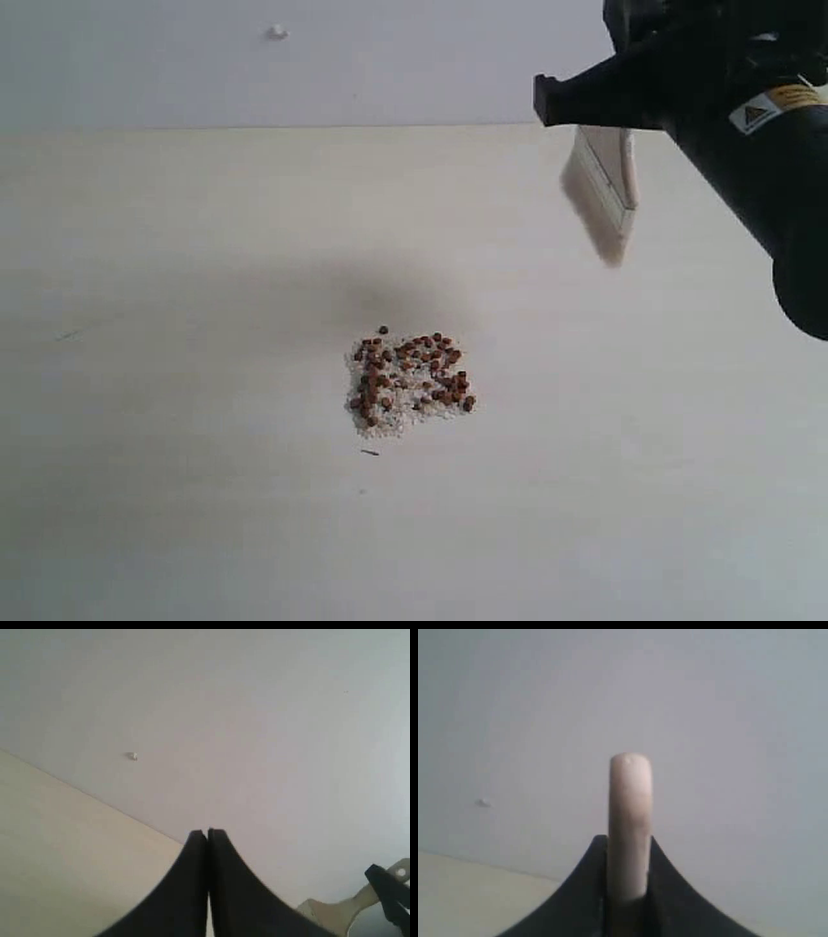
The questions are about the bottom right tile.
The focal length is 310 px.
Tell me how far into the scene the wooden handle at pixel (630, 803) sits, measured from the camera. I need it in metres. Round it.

0.08 metres

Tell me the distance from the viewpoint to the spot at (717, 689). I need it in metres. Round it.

0.41 metres

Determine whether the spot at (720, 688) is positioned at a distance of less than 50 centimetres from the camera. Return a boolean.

true

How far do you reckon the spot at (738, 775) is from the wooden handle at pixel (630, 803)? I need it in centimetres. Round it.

39 centimetres

